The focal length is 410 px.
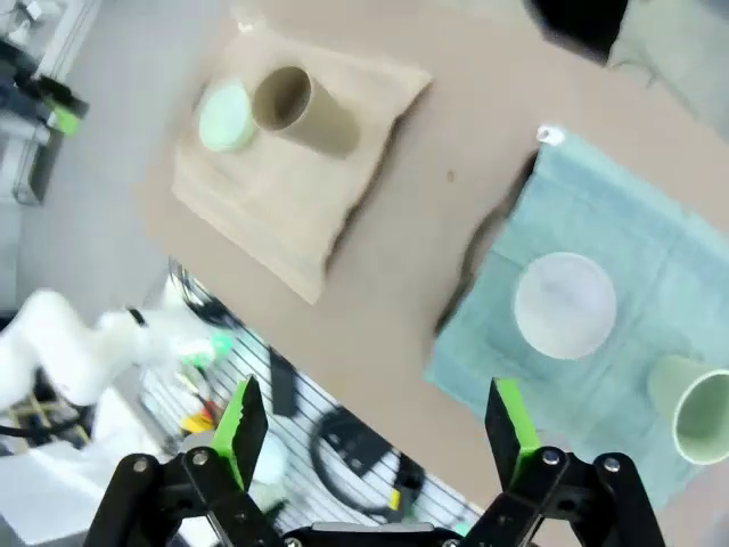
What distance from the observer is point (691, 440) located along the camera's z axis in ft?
0.947

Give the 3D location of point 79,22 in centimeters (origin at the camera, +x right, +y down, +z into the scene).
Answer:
(-256.8, -230.5, 245.6)

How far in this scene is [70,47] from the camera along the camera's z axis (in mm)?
2527

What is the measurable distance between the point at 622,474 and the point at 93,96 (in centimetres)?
348.4

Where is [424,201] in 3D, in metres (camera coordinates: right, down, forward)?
(0.073, -0.109, 0.538)

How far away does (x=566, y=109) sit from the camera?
0.456 meters

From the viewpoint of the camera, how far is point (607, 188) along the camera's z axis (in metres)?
0.421

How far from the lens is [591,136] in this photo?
44.6 cm

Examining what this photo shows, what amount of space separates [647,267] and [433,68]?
388 millimetres

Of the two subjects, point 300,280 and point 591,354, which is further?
point 300,280

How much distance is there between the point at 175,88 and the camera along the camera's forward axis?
1.983 meters

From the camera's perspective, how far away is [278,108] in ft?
1.568

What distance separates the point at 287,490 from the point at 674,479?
2.416 ft

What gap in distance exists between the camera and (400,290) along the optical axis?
0.554m

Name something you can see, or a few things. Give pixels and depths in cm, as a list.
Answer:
- grey-blue bowl (565, 304): 44.8 cm

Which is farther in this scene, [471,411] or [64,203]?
[64,203]

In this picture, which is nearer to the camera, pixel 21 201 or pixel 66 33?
pixel 66 33

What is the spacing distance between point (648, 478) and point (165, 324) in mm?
878
